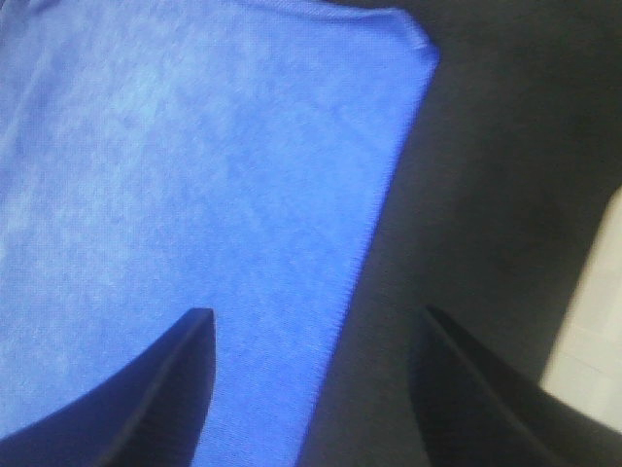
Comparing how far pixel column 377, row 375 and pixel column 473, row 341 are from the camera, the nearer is pixel column 473, row 341.
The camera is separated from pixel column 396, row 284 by 12.2 inches.
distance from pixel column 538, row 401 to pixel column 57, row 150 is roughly 13.4 inches
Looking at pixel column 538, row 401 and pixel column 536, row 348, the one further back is pixel column 536, row 348.
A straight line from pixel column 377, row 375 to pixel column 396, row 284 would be 2.3 inches long.
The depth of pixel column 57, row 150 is 13.3 inches.
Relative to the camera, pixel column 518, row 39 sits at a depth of 12.0 inches.
